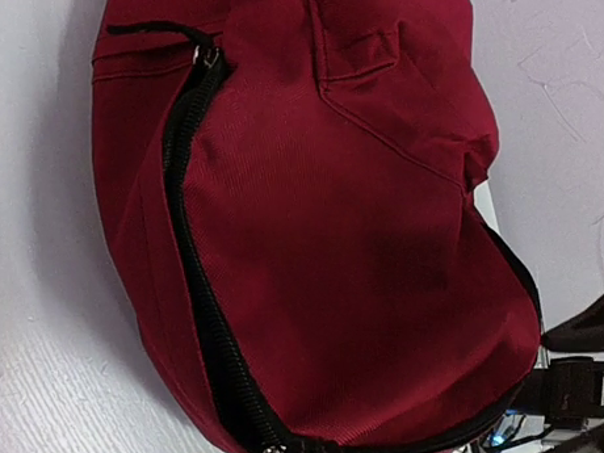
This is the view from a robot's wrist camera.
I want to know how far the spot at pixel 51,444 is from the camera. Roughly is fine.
About 18cm from the camera.
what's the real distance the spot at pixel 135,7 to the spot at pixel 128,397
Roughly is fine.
Roughly 19cm in a straight line.
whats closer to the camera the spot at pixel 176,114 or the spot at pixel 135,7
The closer one is the spot at pixel 176,114.
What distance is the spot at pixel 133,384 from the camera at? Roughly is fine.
About 21cm.
